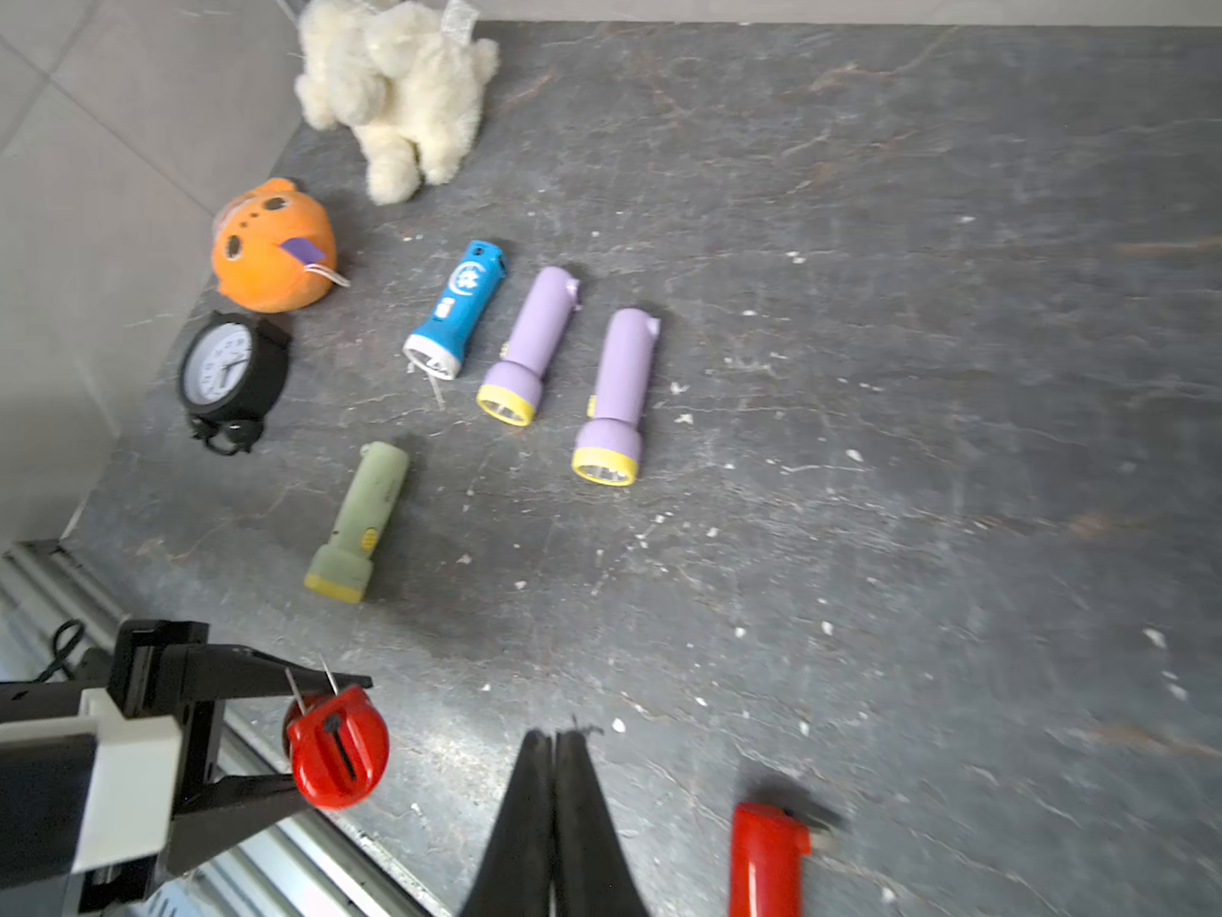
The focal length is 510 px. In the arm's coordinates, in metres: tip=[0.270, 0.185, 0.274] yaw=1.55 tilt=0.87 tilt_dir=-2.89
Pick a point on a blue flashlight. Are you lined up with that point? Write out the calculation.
Blue flashlight: pixel (436, 345)
Spot straight below the gripper: (687, 692)
Gap right in the image ≈ -0.178 m
Gap up in the image ≈ 0.244 m
Image right, in the arm's axes = (cos(yaw), sin(yaw)) = (cos(1.55), sin(1.55)) = (0.021, 1.000)
Image up, in the arm's axes = (-sin(yaw), cos(yaw)) = (-1.000, 0.021)
Move = gap right × image right + gap up × image up = -0.178 × (0.021, 1.000) + 0.244 × (-1.000, 0.021) = (-0.248, -0.173) m
Target = tip + move = (0.270, 0.185) + (-0.248, -0.173) = (0.022, 0.012) m
Length of the move = √((-0.248)² + (-0.173)²) = 0.302 m
Lined up (within 0.02 m)? 0.302 ≥ 0.02, so no
